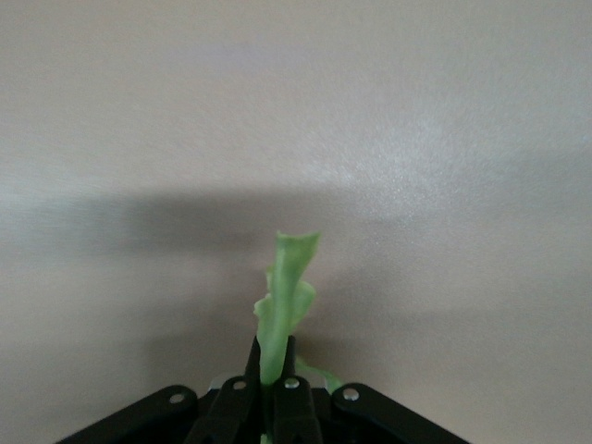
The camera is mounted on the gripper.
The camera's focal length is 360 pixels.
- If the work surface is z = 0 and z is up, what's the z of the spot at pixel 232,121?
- 0.0 centimeters
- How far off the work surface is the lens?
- 16.9 centimeters
